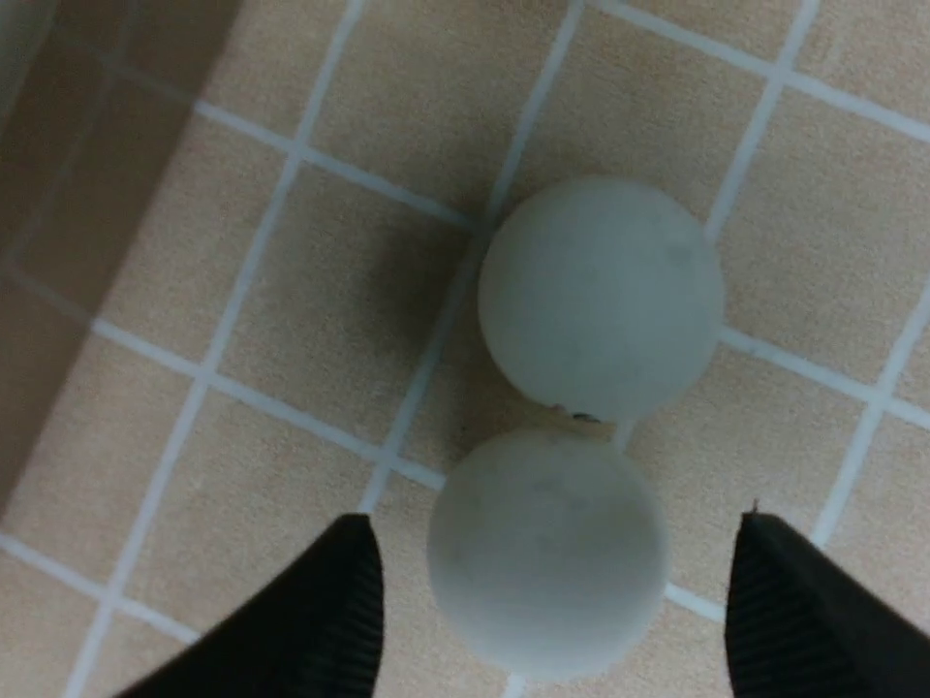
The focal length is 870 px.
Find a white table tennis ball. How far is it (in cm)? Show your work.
Pixel: (602, 284)
Opposite edges: (573, 412), (630, 181)
Span in pixels = √((630 − 573)² + (412 − 181)²) = 238 px
Physical span ≈ 3.7 cm
Distance from the camera = focal length × physical span ÷ span in pixels = 870 × 3.7 ÷ 238 = 13.5 cm
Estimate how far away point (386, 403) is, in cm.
16.3
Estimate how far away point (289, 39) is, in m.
0.167
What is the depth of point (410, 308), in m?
0.163
